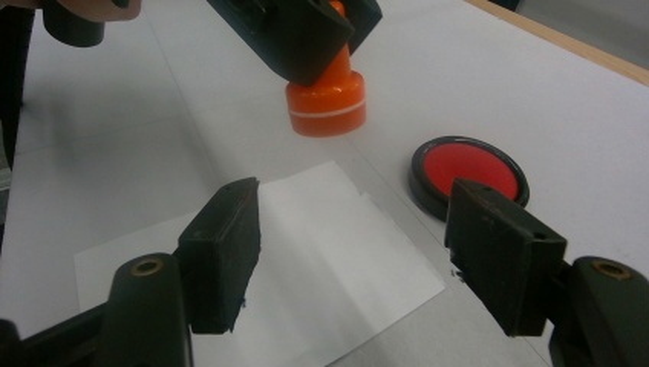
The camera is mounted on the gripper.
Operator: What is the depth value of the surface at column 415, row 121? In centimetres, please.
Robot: 25.1
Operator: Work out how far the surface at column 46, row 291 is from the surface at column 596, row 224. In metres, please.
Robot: 0.288
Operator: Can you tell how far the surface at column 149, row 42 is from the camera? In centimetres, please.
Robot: 31.2
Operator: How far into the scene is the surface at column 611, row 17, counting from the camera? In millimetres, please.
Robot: 1244
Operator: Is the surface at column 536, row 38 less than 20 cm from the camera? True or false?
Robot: false
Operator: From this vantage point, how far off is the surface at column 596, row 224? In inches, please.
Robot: 7.6
